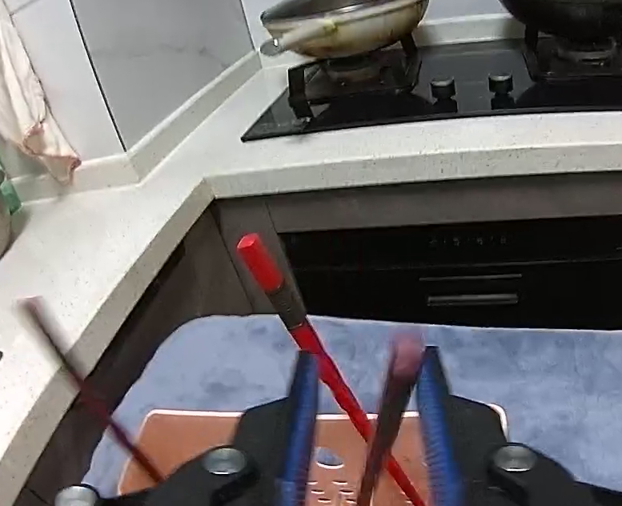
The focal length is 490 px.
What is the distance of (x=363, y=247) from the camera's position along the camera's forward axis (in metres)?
0.773

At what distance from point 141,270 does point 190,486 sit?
56.7 centimetres

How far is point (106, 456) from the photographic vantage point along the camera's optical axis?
0.430 metres

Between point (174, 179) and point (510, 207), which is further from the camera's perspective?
point (174, 179)

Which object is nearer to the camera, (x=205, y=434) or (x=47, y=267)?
(x=205, y=434)

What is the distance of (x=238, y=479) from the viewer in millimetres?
73

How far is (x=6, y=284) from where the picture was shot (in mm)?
644

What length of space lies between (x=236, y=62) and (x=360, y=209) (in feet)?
2.038

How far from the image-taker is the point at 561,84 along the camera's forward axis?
0.702m

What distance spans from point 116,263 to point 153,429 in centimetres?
39.3

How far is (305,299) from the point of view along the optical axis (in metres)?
0.887

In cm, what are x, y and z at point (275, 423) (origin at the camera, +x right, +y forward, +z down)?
(-0.7, 9.2, 3.3)

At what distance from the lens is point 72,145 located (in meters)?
0.794

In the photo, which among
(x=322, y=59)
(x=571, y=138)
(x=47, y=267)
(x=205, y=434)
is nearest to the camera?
(x=205, y=434)

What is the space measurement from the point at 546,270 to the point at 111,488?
659mm

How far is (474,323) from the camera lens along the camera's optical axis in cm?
81.3

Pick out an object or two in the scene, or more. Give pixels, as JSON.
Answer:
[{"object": "dark chopstick", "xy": [383, 442]}]

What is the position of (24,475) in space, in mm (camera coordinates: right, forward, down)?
(-290, 397, 219)
